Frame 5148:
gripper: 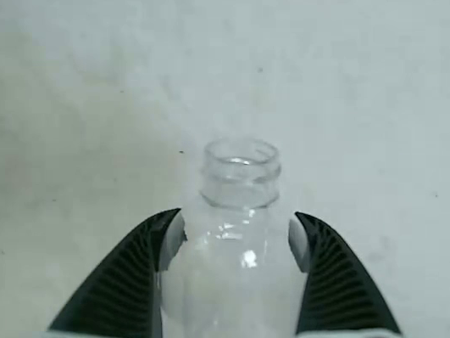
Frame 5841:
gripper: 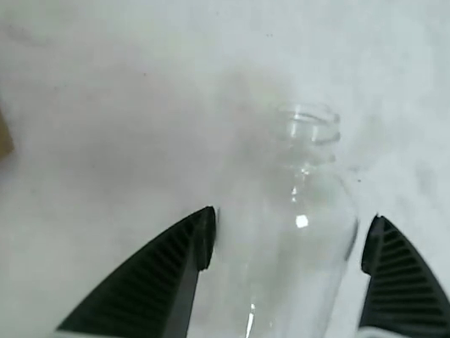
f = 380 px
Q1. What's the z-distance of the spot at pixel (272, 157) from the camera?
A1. 13.6 cm, roughly.

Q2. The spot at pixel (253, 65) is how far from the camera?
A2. Its depth is about 12.4 cm.

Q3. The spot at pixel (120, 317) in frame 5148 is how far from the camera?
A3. 8.7 cm, roughly.

